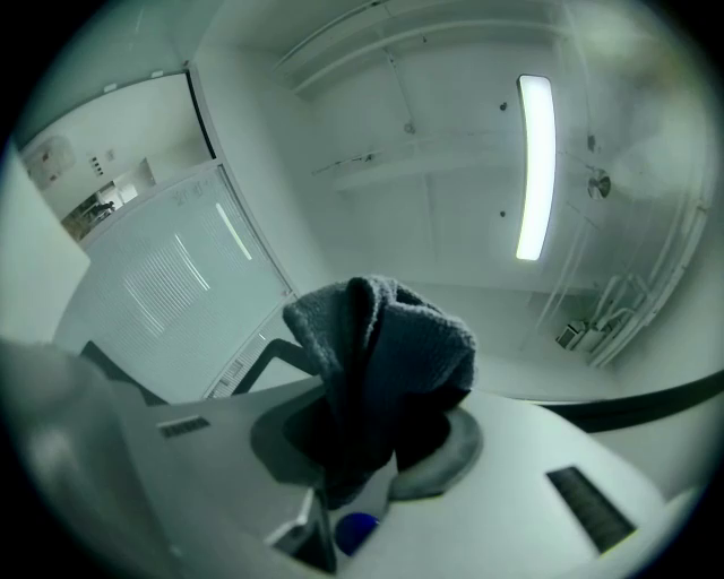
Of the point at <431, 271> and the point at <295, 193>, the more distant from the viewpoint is the point at <431, 271>.
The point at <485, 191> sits 1.4 metres from the camera.
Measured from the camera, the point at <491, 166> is 1.2 metres away.
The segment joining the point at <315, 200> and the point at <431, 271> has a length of 1.8 metres.
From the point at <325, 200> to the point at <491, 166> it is 1.8 metres.
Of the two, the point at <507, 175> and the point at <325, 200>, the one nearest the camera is the point at <507, 175>.
